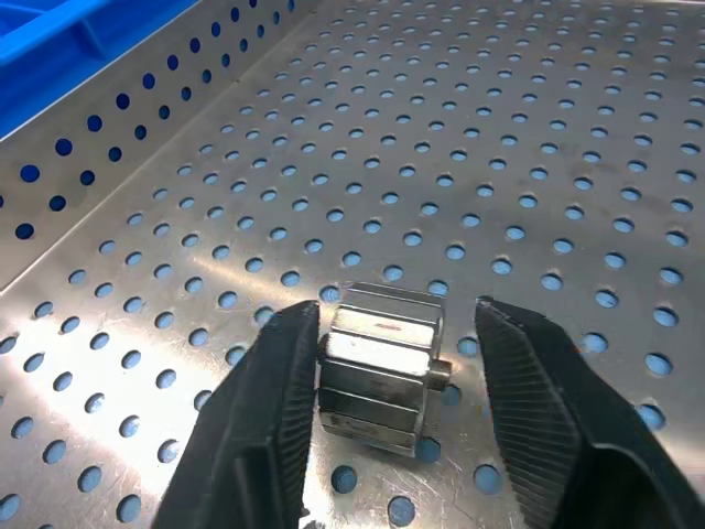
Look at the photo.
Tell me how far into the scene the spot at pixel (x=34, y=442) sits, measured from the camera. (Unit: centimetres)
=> In camera coordinates, the spot at pixel (x=34, y=442) has a depth of 13.0cm.
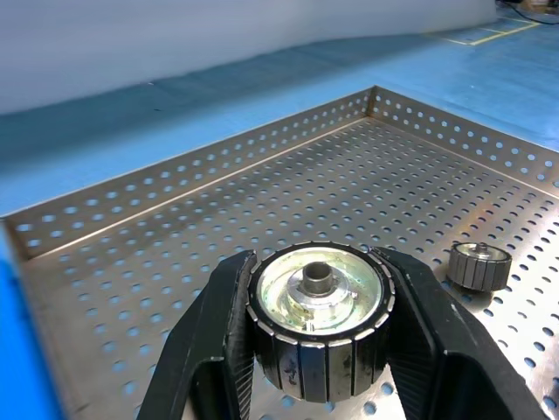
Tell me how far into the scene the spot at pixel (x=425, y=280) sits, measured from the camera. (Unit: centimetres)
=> In camera coordinates, the spot at pixel (x=425, y=280) has a depth of 7.3cm.
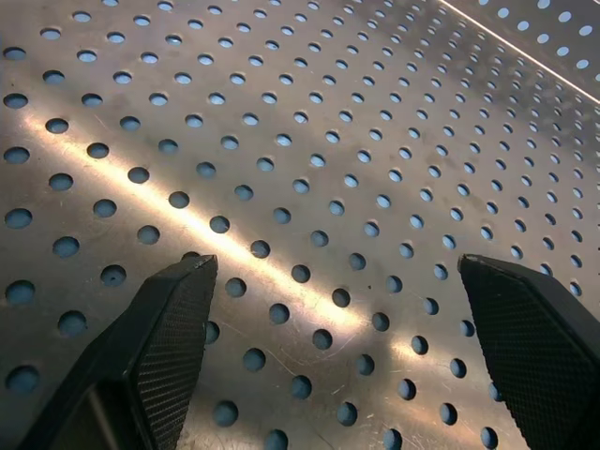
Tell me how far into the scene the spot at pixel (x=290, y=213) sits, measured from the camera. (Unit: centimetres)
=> In camera coordinates, the spot at pixel (x=290, y=213) has a depth of 13.7cm.
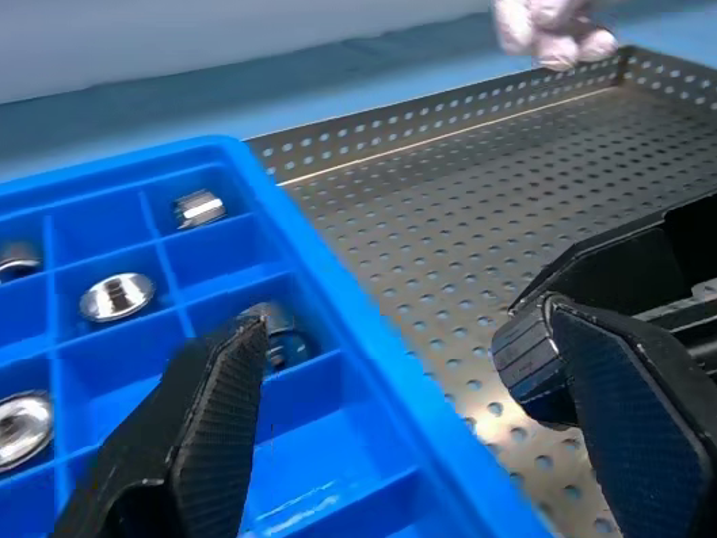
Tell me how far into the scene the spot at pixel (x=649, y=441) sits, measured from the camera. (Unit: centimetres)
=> In camera coordinates, the spot at pixel (x=649, y=441) has a depth of 7.3cm.
